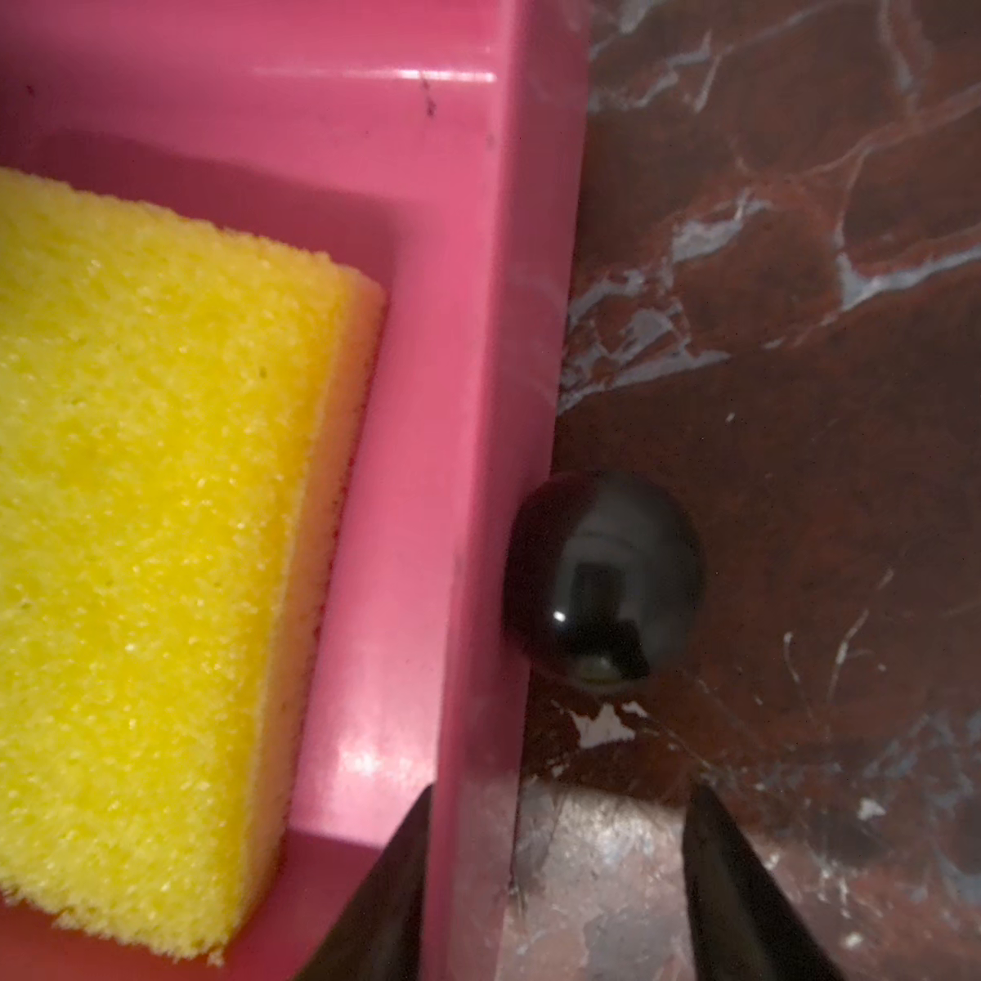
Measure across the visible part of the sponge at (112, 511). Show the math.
True size ≈ 13.1 cm
Edges: (36, 905), (170, 213)
Size in pixels = √((170 − 36)² + (905 − 213)²) = 705 px
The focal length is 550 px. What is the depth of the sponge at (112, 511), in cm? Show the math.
Depth = focal length × true size / size in pixels = 550 × 13.1 / 705 = 10.2 cm
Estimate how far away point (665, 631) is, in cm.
8.3
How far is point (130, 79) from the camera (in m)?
0.118
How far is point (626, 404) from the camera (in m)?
0.107
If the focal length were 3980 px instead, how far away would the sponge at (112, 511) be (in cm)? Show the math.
Depth = focal length × true size / size in pixels = 3980 × 13.1 / 705 = 74.0 cm
